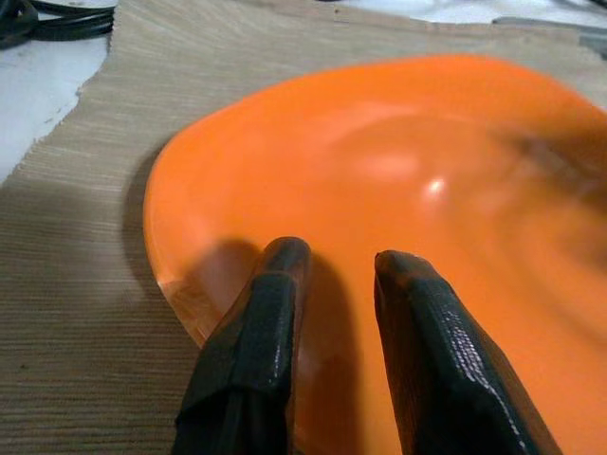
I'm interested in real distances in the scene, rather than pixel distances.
1. Kindly provide the distance between the point at (x=399, y=210) and the point at (x=210, y=181). A rough figure will do.
around 8 centimeters
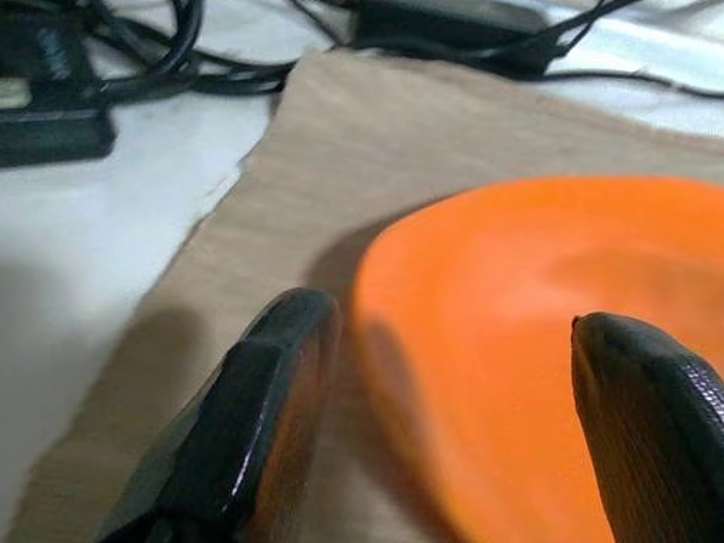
2. Kindly provide the distance between the point at (x=660, y=242) and the point at (x=84, y=359). A rough figure will do.
around 21 centimeters
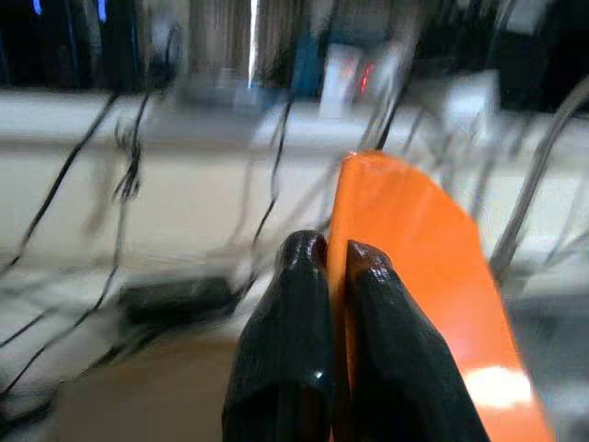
3. Kindly provide the distance between the point at (x=17, y=189) and the point at (x=383, y=325). A rough figure will do.
around 47 centimeters
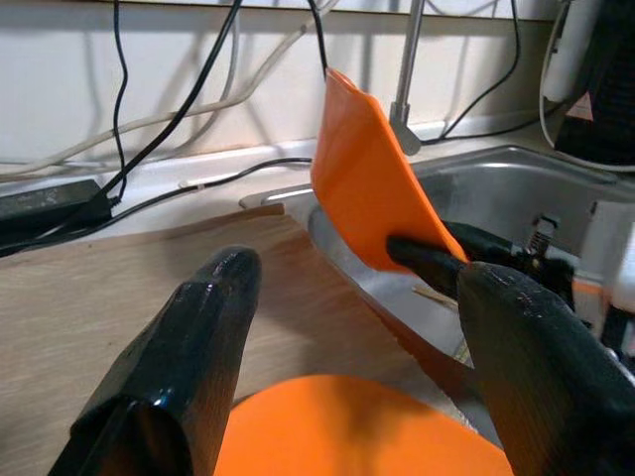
4. Kindly provide the distance between the point at (x=448, y=450) and the point at (x=468, y=150). A rough figure will do.
around 58 centimeters
